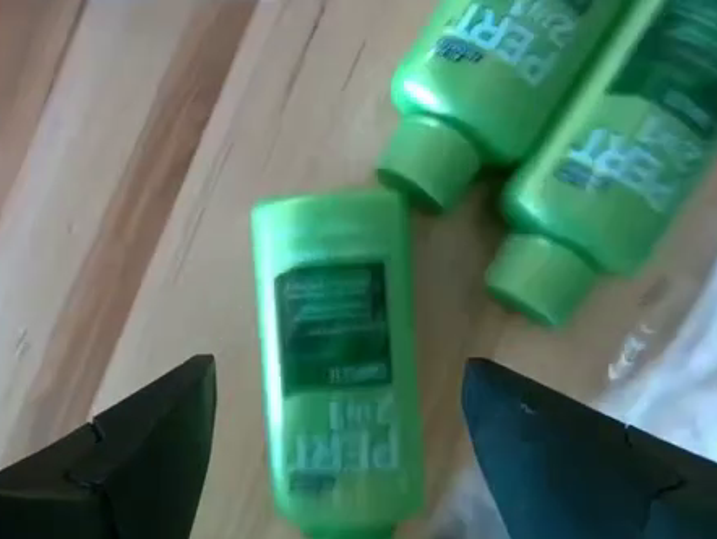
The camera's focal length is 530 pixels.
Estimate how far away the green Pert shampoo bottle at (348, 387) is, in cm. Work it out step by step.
Real size ≈ 3.8 cm
Endpoints: (264, 393), (416, 383)
Size in pixels = √((416 - 264)² + (393 - 383)²) = 152 px
Distance from the camera = focal length · real size / size in pixels = 530 · 3.8 / 152 = 13.2 cm
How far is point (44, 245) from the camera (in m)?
0.15
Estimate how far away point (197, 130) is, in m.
0.15
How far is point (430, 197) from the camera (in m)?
0.13
